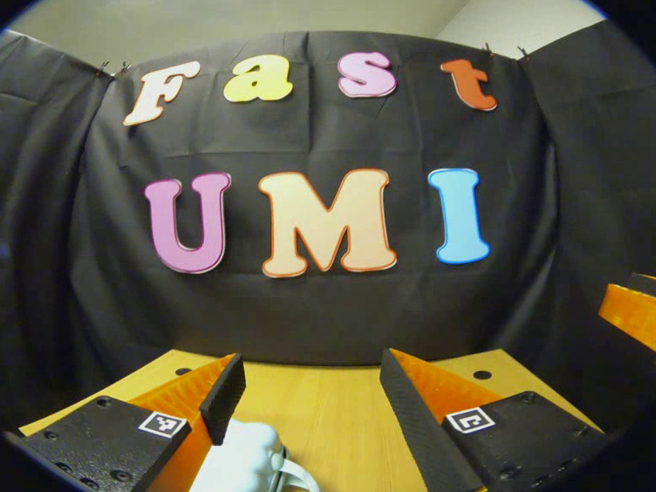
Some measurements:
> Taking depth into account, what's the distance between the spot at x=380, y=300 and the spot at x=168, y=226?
63.8cm
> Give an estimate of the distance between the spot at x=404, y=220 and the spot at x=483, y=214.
23.4cm
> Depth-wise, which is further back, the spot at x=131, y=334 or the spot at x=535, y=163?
the spot at x=131, y=334
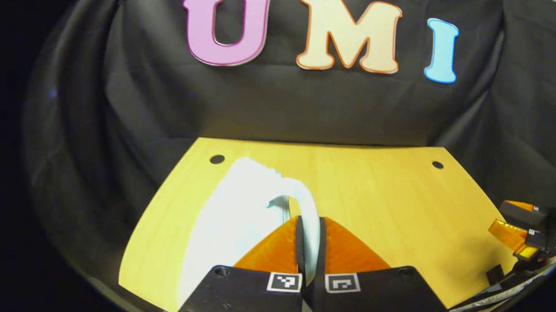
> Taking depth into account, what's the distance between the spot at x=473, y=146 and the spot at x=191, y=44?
132.8cm
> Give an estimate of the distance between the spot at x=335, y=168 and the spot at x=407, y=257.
38.7cm
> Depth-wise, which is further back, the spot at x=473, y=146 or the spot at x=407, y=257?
the spot at x=473, y=146
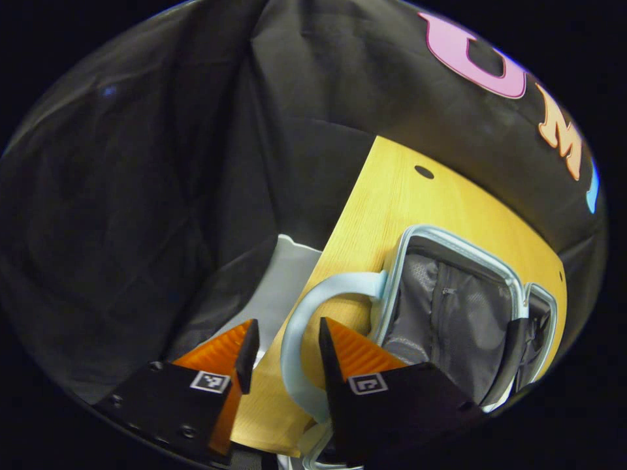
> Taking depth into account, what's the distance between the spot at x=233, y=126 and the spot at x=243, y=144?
7.4cm
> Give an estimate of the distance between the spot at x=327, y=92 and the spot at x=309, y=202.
44.9cm
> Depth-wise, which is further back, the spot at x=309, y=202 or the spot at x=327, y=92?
the spot at x=309, y=202
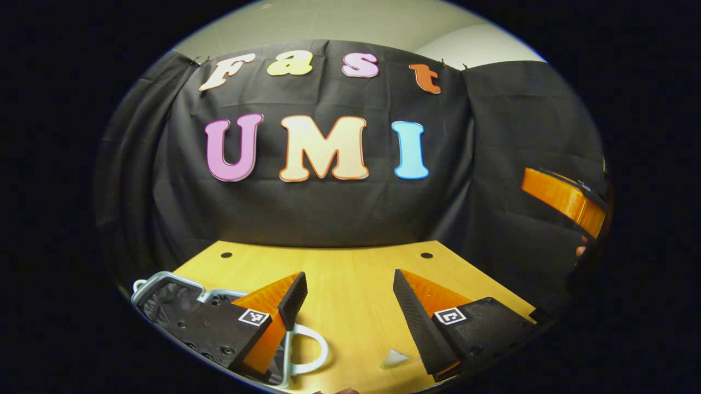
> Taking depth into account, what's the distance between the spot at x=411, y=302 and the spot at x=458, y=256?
67.7cm
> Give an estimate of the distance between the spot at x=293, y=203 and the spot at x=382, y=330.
57.4cm
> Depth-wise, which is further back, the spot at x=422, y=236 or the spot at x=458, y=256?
the spot at x=422, y=236
